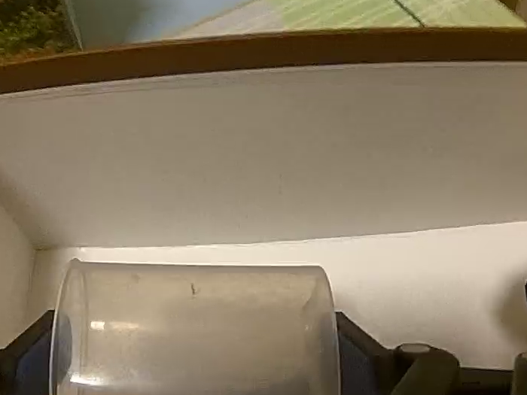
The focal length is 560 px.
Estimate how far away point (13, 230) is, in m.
0.227
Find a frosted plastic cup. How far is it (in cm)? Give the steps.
Location: (162, 353)
Edges: (50, 354), (338, 354)
Size in pixels = 338 - 50 = 288 px
Physical size ≈ 6.7 cm
Distance = focal length * physical size / size in pixels = 560 * 6.7 / 288 = 13.0 cm
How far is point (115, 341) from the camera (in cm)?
12.5
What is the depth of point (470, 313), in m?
0.213
